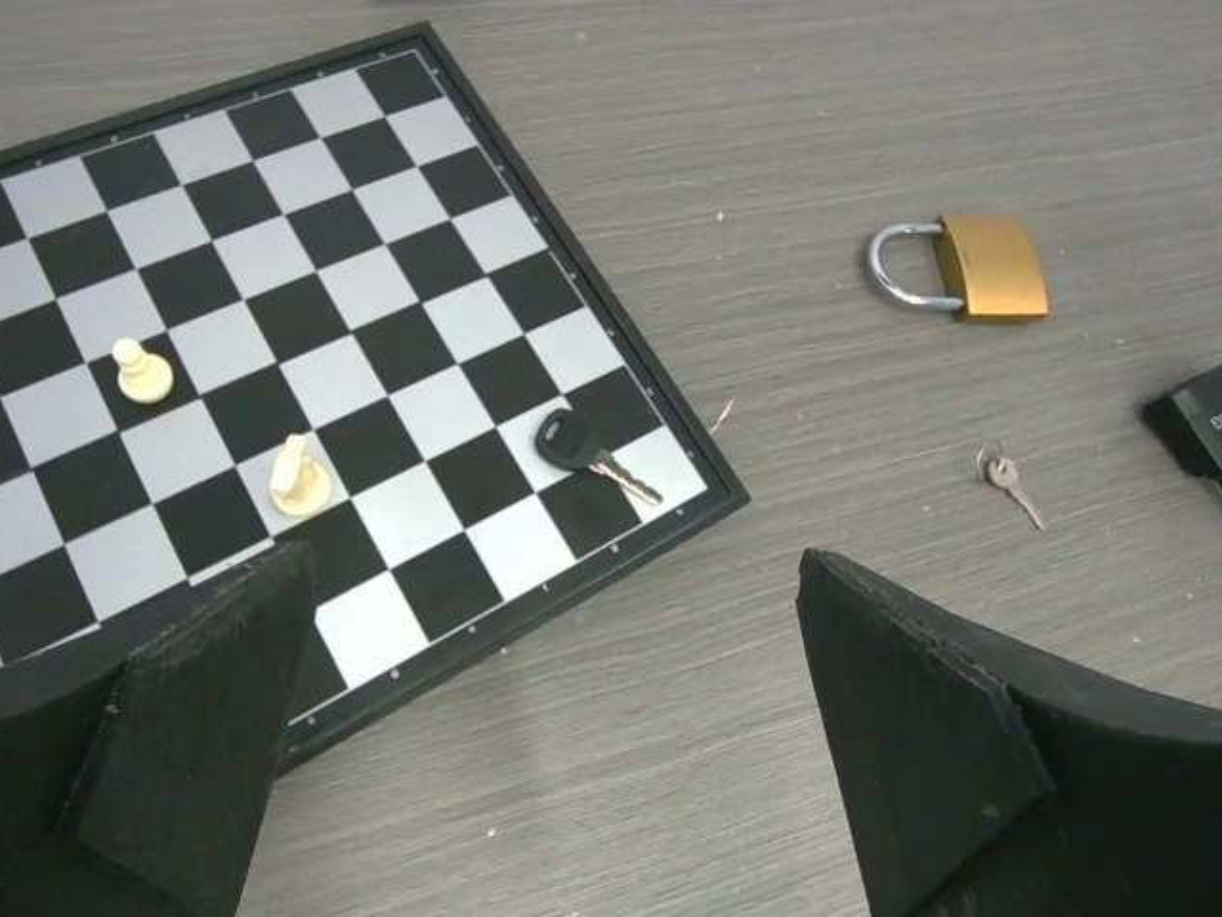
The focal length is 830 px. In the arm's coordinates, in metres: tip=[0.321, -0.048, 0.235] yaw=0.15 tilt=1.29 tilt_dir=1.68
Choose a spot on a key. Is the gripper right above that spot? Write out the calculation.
Key: at (571, 449)
Where the gripper would land: (485, 711)
Error right in the picture ≈ 0.033 m
Error up in the picture ≈ 0.109 m
Picture right, in the arm's axes = (cos(yaw), sin(yaw)) = (cos(0.15), sin(0.15)) = (0.989, 0.149)
Picture up, in the arm's axes = (-sin(yaw), cos(yaw)) = (-0.149, 0.989)
Move = error right · picture right + error up · picture up = 0.033 · (0.989, 0.149) + 0.109 · (-0.149, 0.989) = (0.016, 0.113) m
New position = tip + move = (0.321, -0.048) + (0.016, 0.113) = (0.337, 0.065) m
Length of the move = √(0.016² + 0.113²) = 0.114 m
Lined up (within 0.02 m)? 0.114 ≥ 0.02, so no
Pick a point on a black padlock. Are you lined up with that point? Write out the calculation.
Black padlock: at (1207, 419)
Where the gripper would land: (485, 711)
Error right in the picture ≈ 0.377 m
Error up in the picture ≈ 0.150 m
Picture right, in the arm's axes = (cos(yaw), sin(yaw)) = (cos(0.15), sin(0.15)) = (0.989, 0.149)
Picture up, in the arm's axes = (-sin(yaw), cos(yaw)) = (-0.149, 0.989)
Move = error right · picture right + error up · picture up = 0.377 · (0.989, 0.149) + 0.150 · (-0.149, 0.989) = (0.351, 0.205) m
New position = tip + move = (0.321, -0.048) + (0.351, 0.205) = (0.672, 0.157) m
Length of the move = √(0.351² + 0.205²) = 0.406 m
Lined up (within 0.02 m)? 0.406 ≥ 0.02, so no
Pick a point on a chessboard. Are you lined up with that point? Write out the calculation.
Chessboard: at (296, 228)
Where the gripper would land: (485, 711)
Error right in the picture ≈ -0.101 m
Error up in the picture ≈ 0.217 m
Picture right, in the arm's axes = (cos(yaw), sin(yaw)) = (cos(0.15), sin(0.15)) = (0.989, 0.149)
Picture up, in the arm's axes = (-sin(yaw), cos(yaw)) = (-0.149, 0.989)
Move = error right · picture right + error up · picture up = -0.101 · (0.989, 0.149) + 0.217 · (-0.149, 0.989) = (-0.132, 0.200) m
New position = tip + move = (0.321, -0.048) + (-0.132, 0.200) = (0.189, 0.152) m
Length of the move = √((-0.132)² + 0.200²) = 0.240 m
Lined up (within 0.02 m)? 0.240 ≥ 0.02, so no
